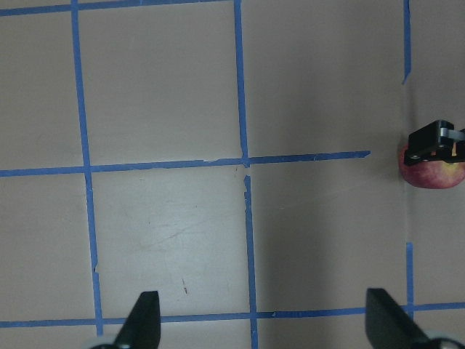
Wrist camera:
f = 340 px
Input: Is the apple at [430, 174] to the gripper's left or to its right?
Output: right
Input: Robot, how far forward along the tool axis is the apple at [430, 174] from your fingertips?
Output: 11.1 inches
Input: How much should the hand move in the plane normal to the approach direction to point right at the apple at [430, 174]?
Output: 9.4 inches to the right, 1.1 inches up
